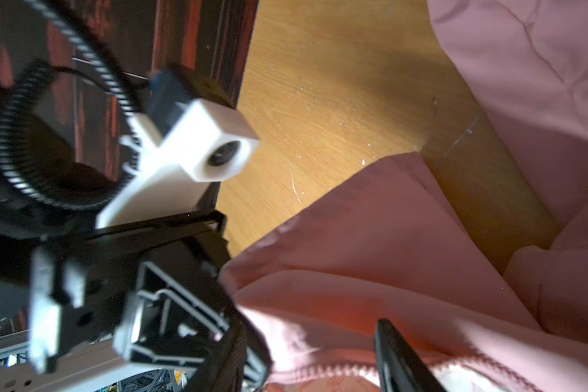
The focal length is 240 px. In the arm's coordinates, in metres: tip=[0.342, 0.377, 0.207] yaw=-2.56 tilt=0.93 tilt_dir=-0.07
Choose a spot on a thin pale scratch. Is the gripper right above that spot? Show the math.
Thin pale scratch: pixel (469, 128)
Going straight down, the gripper lands at: (304, 333)
Gap right in the picture ≈ 0.020 m
Gap up in the picture ≈ 0.116 m
Picture right, in the arm's axes = (cos(yaw), sin(yaw)) = (cos(-2.56), sin(-2.56)) = (-0.836, -0.549)
Picture up, in the arm's axes = (-sin(yaw), cos(yaw)) = (0.549, -0.836)
Move = gap right × picture right + gap up × picture up = 0.020 × (-0.836, -0.549) + 0.116 × (0.549, -0.836) = (0.047, -0.108) m
Target = tip + move = (0.342, 0.377) + (0.047, -0.108) = (0.389, 0.269) m
Length of the move = √(0.047² + (-0.108)²) = 0.118 m
Lined up (within 0.02 m)? 0.118 ≥ 0.02, so no
